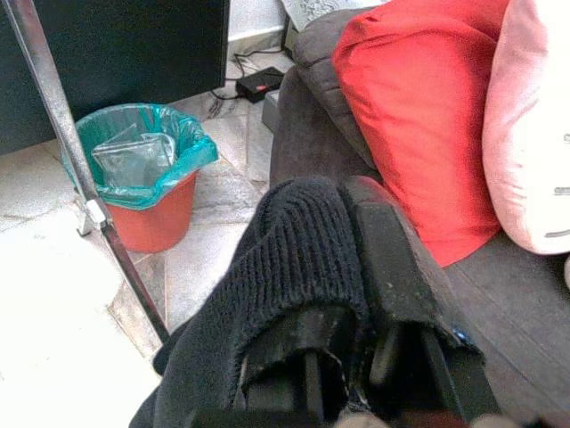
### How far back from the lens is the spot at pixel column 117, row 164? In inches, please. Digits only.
26.2

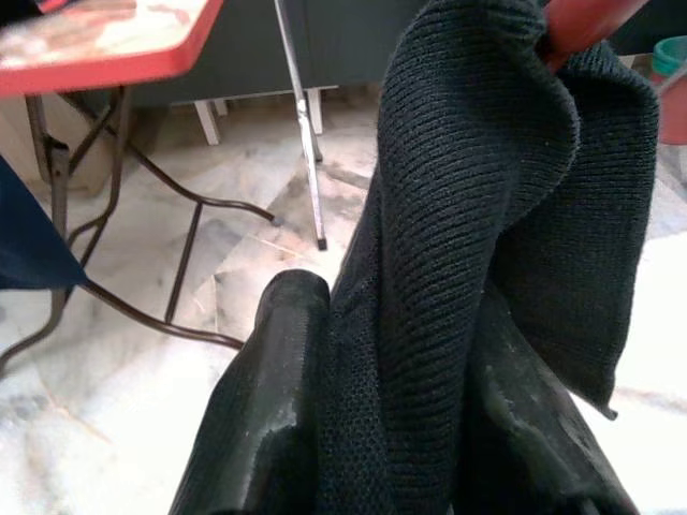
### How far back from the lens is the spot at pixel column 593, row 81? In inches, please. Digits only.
2.8

